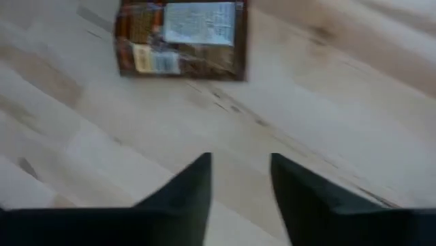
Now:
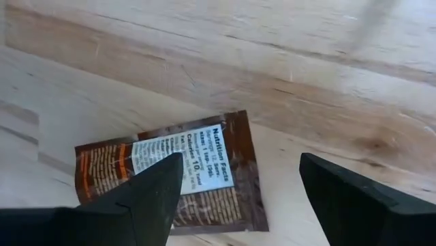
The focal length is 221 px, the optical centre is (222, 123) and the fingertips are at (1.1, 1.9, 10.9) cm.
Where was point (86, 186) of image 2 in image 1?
[124, 32]
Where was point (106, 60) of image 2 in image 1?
out of view
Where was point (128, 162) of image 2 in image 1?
[161, 16]
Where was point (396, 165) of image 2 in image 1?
[332, 44]
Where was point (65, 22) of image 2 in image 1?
out of view
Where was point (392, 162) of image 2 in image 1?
[330, 43]
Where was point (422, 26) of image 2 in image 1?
out of view
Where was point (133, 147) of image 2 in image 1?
[167, 6]
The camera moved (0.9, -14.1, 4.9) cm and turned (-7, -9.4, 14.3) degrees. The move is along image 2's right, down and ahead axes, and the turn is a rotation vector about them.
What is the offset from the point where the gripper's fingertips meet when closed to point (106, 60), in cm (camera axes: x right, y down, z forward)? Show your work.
Match in image 1: out of view, so can't triangulate
Depth by eye ≈ 15.0 cm
Right of the camera = (x − centre x) × depth ÷ focal length = (106 − 222) × 15.0 ÷ 221 = -7.9 cm
Down from the camera = (y − centre y) × depth ÷ focal length = (60 − 123) × 15.0 ÷ 221 = -4.3 cm
Offset = (right, down, depth) − fingertips = (-7.9, -4.3, 15.0) − (1.1, 1.9, 10.9) = (-9.0, -6.2, 4.1) cm
Between the fingers? no
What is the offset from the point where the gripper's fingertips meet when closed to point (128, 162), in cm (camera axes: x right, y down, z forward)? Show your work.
Match in image 1: (161, 16)
Lens distortion: small
Corrected for the turn = (161, 16) rotated by (7, 9.4, -14.3) degrees = (168, 1)
Parallax in y = 1 − 162 = -161 px
Pixels from centre = 1 − 123 = -122 px
Depth = (focal length × move down − pixels from centre × move ahead) ÷ parallax = (221 × (-14.1) − (-122) × 4.9) ÷ (-161) = (-3116.1 − (-597.8)) ÷ (-161) = -2518.3 ÷ (-161) = 15.6 cm
Right of the camera = (x − centre x) × depth ÷ focal length = (128 − 222) × 15.6 ÷ 221 = -6.6 cm
Down from the camera = (y − centre y) × depth ÷ focal length = (162 − 123) × 15.6 ÷ 221 = 2.8 cm
Offset = (right, down, depth) − fingertips = (-6.6, 2.8, 15.6) − (1.1, 1.9, 10.9) = (-7.7, 0.9, 4.7) cm
Between the fingers? no
